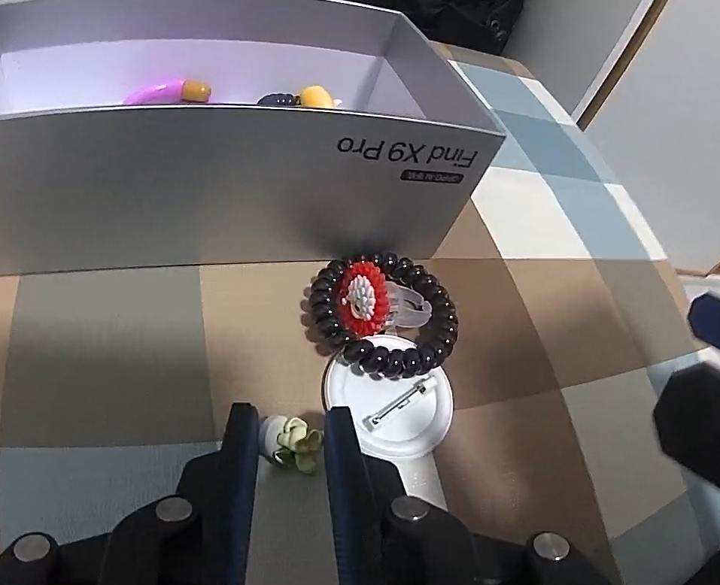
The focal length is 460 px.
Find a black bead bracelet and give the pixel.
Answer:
[384,314]

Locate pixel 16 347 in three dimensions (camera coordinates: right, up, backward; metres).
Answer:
(-0.101, -0.016, -0.110)

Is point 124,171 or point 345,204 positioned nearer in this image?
point 124,171

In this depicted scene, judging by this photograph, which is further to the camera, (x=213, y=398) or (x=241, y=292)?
(x=241, y=292)

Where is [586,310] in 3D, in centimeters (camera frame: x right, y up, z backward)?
(10.5, -0.7, -19.7)

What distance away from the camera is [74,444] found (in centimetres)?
10.2

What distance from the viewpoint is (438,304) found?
0.525 ft

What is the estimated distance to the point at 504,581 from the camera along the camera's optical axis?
0.067m

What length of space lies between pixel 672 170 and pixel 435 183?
2.015ft

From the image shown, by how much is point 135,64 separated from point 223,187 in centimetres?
9.8

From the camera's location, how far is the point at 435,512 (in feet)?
0.256

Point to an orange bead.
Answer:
(316, 98)

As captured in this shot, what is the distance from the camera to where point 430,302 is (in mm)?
161

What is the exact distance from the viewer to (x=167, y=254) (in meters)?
0.139

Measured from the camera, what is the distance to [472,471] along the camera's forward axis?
13.5 centimetres

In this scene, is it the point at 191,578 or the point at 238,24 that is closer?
the point at 191,578

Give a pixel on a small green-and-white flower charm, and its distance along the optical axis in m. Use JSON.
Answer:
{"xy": [293, 442], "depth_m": 0.119}

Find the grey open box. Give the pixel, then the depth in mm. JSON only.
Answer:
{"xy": [199, 194], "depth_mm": 122}

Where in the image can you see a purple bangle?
(158, 94)

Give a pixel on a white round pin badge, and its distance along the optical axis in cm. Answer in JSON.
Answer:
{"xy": [391, 408], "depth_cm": 13.5}

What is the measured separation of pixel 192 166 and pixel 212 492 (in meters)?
0.081

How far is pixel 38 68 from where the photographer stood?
145 mm

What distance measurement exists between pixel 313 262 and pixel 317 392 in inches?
1.94
